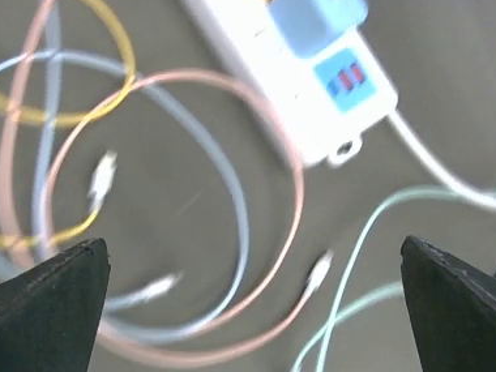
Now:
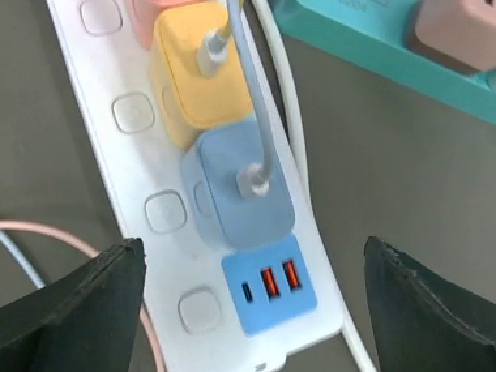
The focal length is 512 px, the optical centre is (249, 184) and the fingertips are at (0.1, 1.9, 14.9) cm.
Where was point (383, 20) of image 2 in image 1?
out of view
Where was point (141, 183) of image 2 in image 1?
[247, 26]
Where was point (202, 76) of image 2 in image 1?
out of view
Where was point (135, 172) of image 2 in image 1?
[241, 19]
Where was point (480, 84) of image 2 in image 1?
out of view
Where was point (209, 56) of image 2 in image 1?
out of view
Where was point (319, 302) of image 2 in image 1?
[378, 88]
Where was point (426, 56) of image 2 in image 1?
out of view
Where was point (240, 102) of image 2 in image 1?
out of view
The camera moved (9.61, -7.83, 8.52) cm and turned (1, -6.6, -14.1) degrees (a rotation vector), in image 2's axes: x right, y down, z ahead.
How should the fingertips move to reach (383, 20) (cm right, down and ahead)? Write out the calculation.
Match in image 1: out of view, so can't triangulate
Estimated depth ~ 23.7 cm
Right of the camera = (x - centre x) * depth / focal length = (383 - 249) * 23.7 / 512 = 6.2 cm
Down from the camera = (y - centre y) * depth / focal length = (20 - 184) * 23.7 / 512 = -7.6 cm
Offset = (right, down, depth) - fingertips = (6.2, -7.6, 23.7) - (0.1, 1.9, 14.9) = (6.1, -9.5, 8.8) cm
Is that point where the fingertips would close? no
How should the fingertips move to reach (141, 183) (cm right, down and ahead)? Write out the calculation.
Match in image 1: (247, 26)
Lens distortion: small
With the camera's turn undone = (247, 26) rotated by (-1, 6.6, 14.1) degrees = (343, 46)
Parallax in x = 343 - 141 = 202 px
Pixels from centre = 343 - 249 = 94 px
Depth = (focal length * move right - pixels from centre * move ahead) / parallax = (512 * 9.61 - 94 * 8.52) / 202 = (4920.32 - 800.88) / 202 = 4119.44 / 202 = 20.4 cm
Right of the camera = (x - centre x) * depth / focal length = (141 - 249) * 20.4 / 512 = -4.3 cm
Down from the camera = (y - centre y) * depth / focal length = (183 - 184) * 20.4 / 512 = 0.0 cm
Offset = (right, down, depth) - fingertips = (-4.3, 0.0, 20.4) - (0.1, 1.9, 14.9) = (-4.4, -1.9, 5.5) cm
Is that point where the fingertips would close? no
